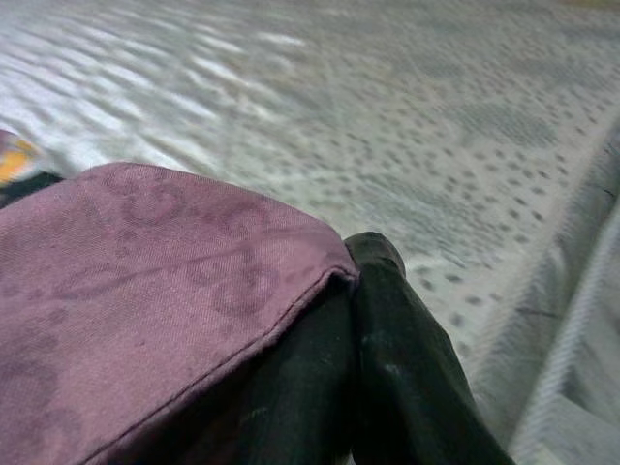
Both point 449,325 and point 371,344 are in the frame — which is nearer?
point 371,344

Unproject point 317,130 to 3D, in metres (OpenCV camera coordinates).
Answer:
(0.004, -0.096, 0.365)

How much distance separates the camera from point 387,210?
28.2cm

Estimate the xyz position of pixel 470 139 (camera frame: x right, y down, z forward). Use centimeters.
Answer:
(13.8, -8.3, 34.5)

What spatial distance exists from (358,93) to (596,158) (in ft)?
0.736

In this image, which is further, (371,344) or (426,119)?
(426,119)

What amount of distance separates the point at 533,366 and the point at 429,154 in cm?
18.1

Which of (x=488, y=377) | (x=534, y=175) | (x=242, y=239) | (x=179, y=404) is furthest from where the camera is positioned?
(x=534, y=175)

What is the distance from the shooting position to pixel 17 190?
277 millimetres

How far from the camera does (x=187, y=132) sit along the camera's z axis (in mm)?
371

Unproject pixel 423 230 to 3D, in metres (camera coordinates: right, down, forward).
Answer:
(0.075, -0.002, 0.266)

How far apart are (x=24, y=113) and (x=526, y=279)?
0.489m

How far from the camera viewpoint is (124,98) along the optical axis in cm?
42.8

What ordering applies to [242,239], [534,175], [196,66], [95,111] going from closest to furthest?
[242,239], [534,175], [95,111], [196,66]

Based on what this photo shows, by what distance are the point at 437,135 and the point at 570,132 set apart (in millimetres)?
119

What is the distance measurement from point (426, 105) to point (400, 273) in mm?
359

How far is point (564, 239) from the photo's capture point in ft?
0.854

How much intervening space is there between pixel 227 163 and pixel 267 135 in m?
0.053

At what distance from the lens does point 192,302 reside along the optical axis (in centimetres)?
7.4

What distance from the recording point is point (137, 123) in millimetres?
387

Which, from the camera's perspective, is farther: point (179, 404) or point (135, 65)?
point (135, 65)

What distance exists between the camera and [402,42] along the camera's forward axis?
20.59 inches

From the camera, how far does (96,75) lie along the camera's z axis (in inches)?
18.77
